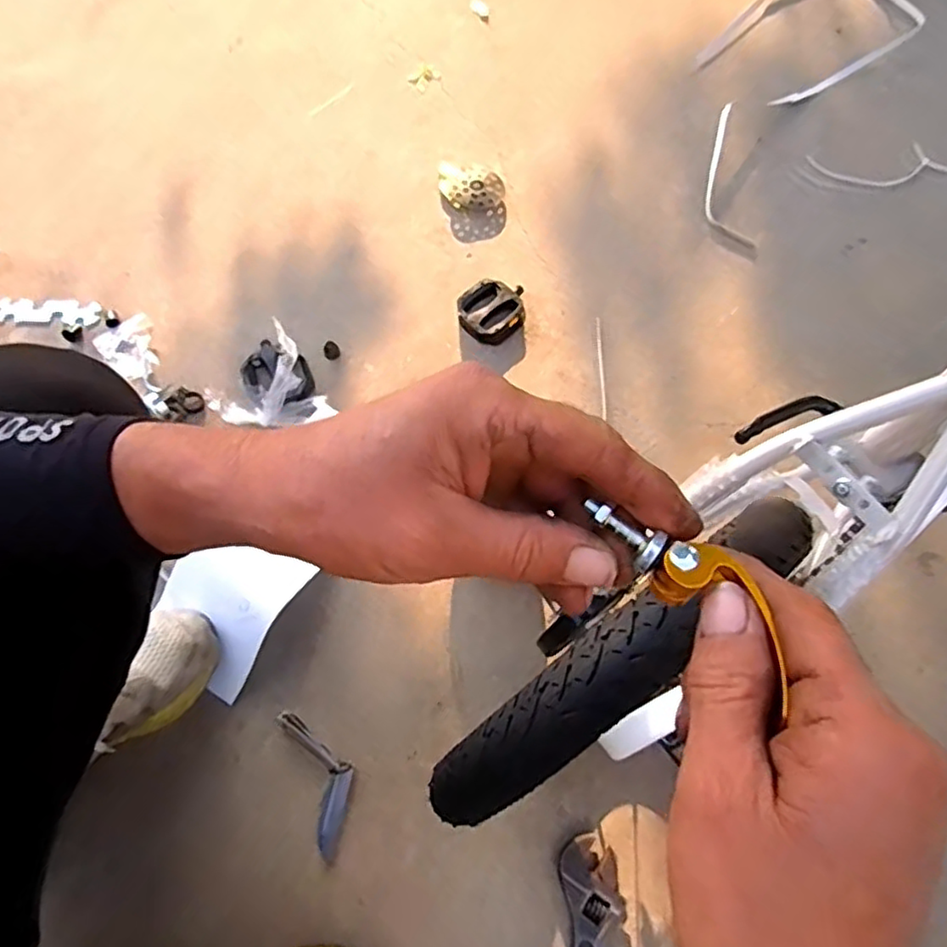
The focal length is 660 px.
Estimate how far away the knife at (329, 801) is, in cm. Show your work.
Opposite edges: (282, 712), (331, 865)
Physical size across the line of sight ≈ 15.1 cm
Size in pixels = √((331 - 282)² + (865 - 712)²) = 161 px
Distance from the camera = focal length · physical size / size in pixels = 660 · 15.1 / 161 = 61.9 cm
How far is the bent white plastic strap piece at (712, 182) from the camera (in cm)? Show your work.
Opposite edges: (727, 103), (753, 254)
Physical size across the line of sight ≈ 20.7 cm
Size in pixels = √((753 - 727)² + (254 - 103)²) = 153 px
Distance from the camera = focal length · physical size / size in pixels = 660 · 20.7 / 153 = 89.3 cm
